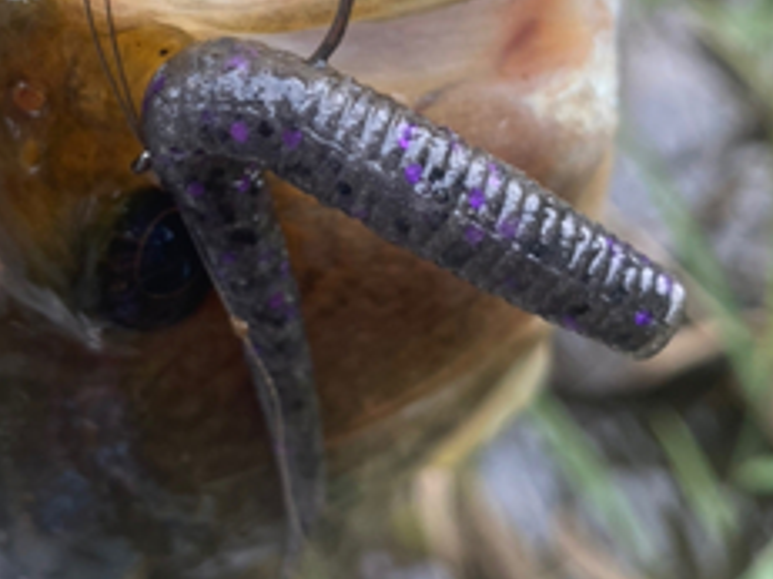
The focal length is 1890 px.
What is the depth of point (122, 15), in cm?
15.6
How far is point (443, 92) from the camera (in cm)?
16.5
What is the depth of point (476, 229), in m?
0.140
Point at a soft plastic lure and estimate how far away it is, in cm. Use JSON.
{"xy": [369, 185], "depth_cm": 14.0}
